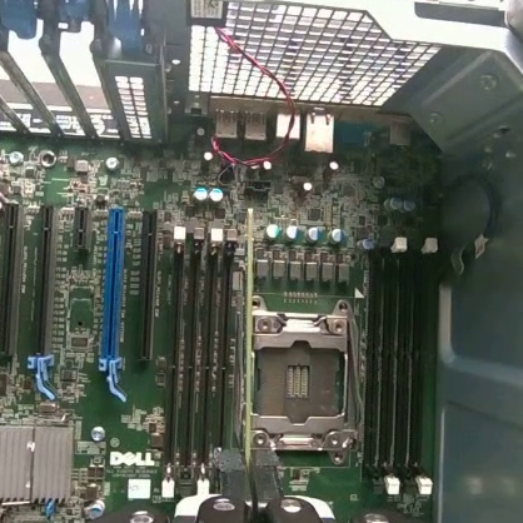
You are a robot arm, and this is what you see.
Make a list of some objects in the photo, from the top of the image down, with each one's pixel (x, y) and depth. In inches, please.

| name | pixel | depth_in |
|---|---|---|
| black expansion slot | [81, 229] | 11.7 |
| black memory slot | [229, 248] | 12.0 |
| black memory slot | [148, 265] | 11.9 |
| black memory slot | [44, 303] | 11.7 |
| black memory slot | [209, 314] | 12.1 |
| black memory slot | [388, 357] | 12.5 |
| blue expansion slot | [110, 362] | 11.5 |
| black memory slot | [189, 368] | 12.0 |
| black memory slot | [403, 378] | 12.4 |
| black memory slot | [172, 383] | 12.0 |
| black memory slot | [372, 406] | 12.3 |

